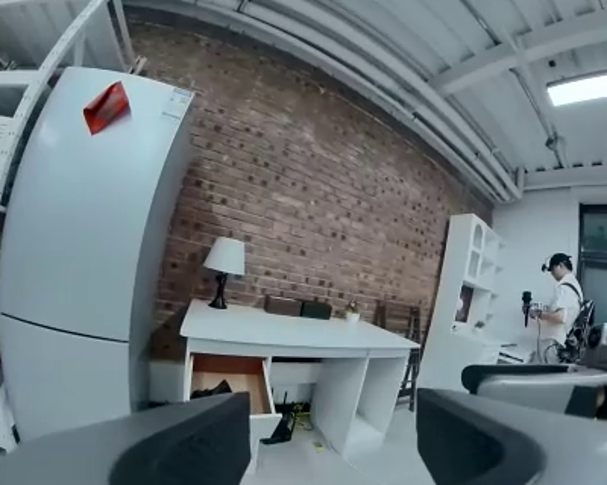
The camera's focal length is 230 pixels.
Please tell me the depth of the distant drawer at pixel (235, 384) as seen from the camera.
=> 822 millimeters
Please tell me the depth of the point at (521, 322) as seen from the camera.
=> 1881 millimeters
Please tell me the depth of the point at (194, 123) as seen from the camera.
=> 1298 millimeters
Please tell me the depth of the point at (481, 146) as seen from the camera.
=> 1798 millimeters
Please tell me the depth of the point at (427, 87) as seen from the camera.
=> 1460 millimeters
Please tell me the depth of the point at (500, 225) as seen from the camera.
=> 2535 millimeters
